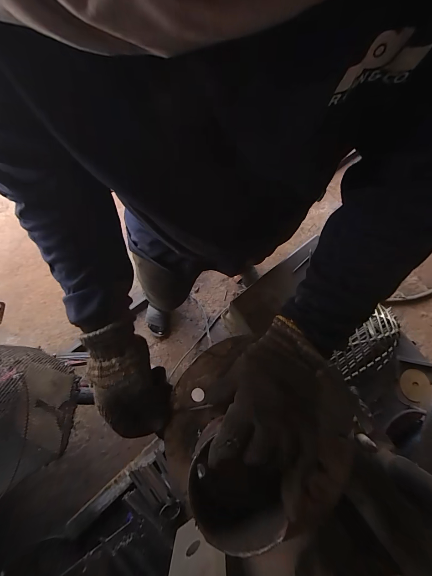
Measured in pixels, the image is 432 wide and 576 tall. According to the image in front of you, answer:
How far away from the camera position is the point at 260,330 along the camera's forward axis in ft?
2.25

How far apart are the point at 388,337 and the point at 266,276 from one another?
0.32 meters

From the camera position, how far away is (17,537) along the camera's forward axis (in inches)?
42.43

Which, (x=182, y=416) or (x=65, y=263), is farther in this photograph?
(x=182, y=416)

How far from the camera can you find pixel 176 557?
1.682ft

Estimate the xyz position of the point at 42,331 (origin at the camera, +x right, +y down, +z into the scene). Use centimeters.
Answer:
(-78.8, 19.5, 123.2)

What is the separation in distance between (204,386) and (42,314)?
3.908 feet

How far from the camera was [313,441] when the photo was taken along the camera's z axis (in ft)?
0.89

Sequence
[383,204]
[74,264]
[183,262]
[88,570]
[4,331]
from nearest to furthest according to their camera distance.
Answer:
[383,204], [74,264], [183,262], [88,570], [4,331]

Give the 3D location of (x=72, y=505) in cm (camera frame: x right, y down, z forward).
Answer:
(-54.0, 81.7, 102.0)

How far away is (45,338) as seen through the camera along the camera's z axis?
3.996 feet

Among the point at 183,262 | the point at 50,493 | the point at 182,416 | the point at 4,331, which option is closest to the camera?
the point at 182,416

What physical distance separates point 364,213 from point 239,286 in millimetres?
961

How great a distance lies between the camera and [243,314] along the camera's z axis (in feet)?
2.33

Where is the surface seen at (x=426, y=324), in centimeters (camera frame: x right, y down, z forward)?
(97.6, 16.8, 126.1)

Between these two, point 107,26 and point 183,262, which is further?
point 183,262

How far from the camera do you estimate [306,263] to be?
75.0 centimetres

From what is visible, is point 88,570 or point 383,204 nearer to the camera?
point 383,204

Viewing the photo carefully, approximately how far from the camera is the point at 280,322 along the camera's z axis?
31.2 centimetres

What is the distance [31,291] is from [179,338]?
752mm

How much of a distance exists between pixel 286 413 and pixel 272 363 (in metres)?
0.05

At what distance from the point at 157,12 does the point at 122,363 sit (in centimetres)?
30.2

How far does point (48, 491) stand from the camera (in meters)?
1.02
